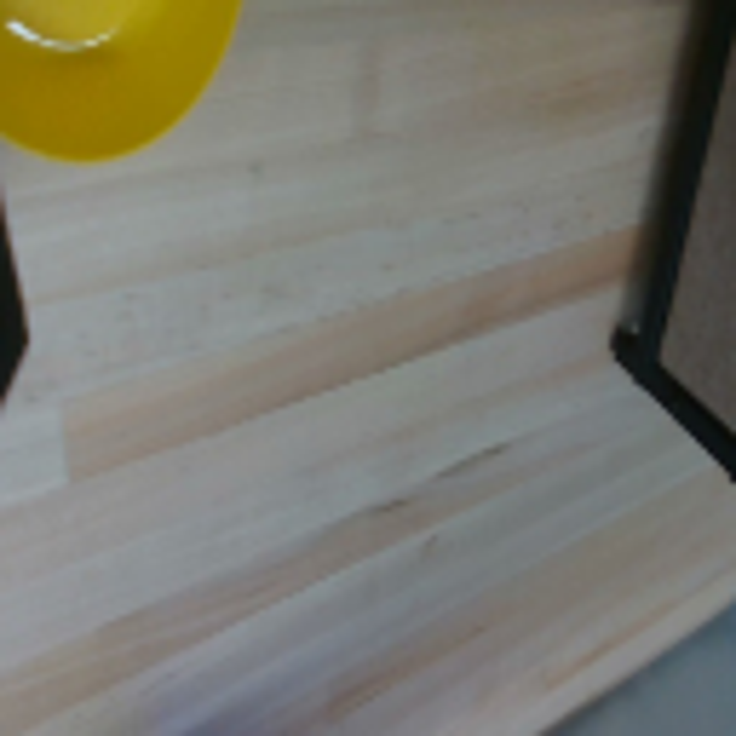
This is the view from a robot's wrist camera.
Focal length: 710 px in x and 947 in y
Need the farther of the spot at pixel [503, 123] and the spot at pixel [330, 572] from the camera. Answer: spot at pixel [330, 572]
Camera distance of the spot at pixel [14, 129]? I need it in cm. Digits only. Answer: 24.9
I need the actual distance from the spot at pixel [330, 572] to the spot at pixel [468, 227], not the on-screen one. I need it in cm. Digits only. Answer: 18.4
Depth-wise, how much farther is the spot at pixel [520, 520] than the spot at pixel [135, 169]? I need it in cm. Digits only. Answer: 24.9
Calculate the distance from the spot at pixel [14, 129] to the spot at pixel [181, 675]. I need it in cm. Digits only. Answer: 25.4
